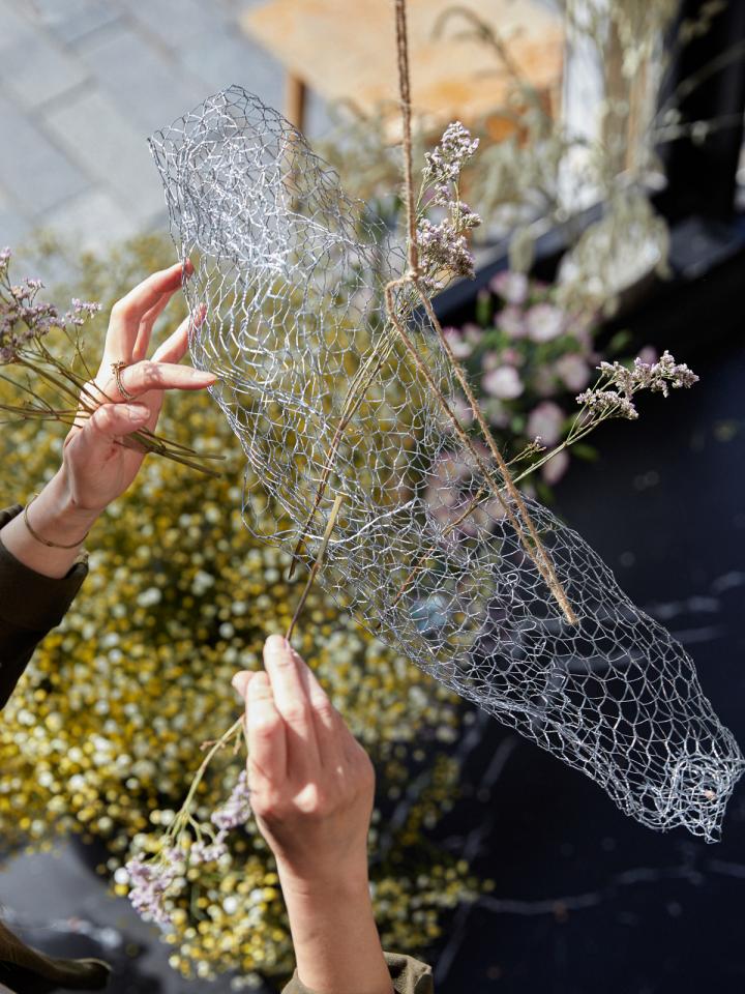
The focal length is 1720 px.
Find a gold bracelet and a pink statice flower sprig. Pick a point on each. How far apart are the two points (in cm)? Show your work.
Gold bracelet: at (46, 539), depth ≈ 129.5 cm
Pink statice flower sprig: at (186, 841), depth ≈ 137.3 cm
Offset across the image ≈ 26.1 cm
Depth offset = 137.3 − 129.5 = 7.8 cm
Total distance = √(offset across the image² + depth offset²) = √(26.1² + 7.8²) = 27.2 cm
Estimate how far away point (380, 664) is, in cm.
173.5
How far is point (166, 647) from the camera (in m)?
1.737
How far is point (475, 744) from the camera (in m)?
2.054
